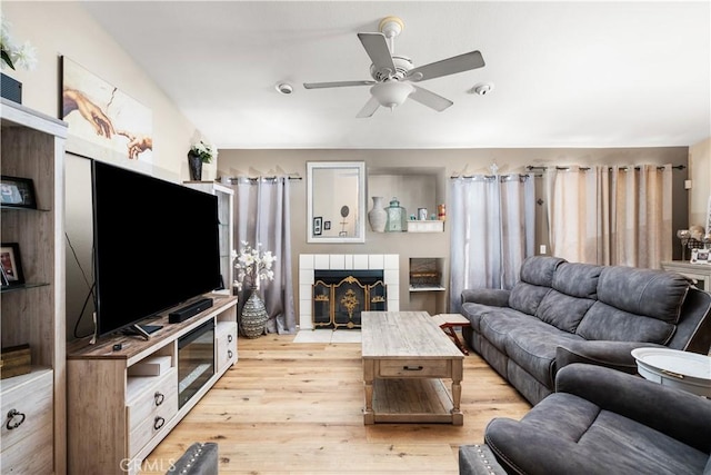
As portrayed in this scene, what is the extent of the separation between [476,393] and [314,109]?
3100 millimetres

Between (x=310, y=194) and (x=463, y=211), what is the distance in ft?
6.94

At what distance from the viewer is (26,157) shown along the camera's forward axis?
4.58ft

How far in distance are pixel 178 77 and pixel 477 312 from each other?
3.72 m

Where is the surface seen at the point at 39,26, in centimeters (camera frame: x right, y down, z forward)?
(-185, -123, 173)

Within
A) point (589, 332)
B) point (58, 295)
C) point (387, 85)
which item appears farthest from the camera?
point (589, 332)

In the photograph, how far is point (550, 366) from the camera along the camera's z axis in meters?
1.99

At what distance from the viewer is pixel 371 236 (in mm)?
4152

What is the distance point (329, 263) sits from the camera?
13.3 ft

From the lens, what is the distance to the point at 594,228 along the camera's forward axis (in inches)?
154

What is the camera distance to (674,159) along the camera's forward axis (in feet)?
13.0

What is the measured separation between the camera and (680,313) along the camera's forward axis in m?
1.92

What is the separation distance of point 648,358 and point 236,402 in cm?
258

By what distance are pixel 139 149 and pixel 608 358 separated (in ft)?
12.4

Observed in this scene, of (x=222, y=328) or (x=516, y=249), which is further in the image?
(x=516, y=249)

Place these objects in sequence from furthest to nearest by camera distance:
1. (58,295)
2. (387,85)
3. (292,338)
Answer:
(292,338) > (387,85) > (58,295)

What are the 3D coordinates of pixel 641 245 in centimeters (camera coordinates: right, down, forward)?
(373, 10, 387)

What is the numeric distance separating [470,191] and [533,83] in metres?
1.49

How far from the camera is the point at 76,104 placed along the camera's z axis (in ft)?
6.47

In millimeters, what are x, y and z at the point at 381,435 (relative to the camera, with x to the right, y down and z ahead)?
(167, 1266, 1899)

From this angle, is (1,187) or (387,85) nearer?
(1,187)

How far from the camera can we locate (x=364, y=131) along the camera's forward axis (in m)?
3.71

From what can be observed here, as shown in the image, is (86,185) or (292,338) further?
(292,338)
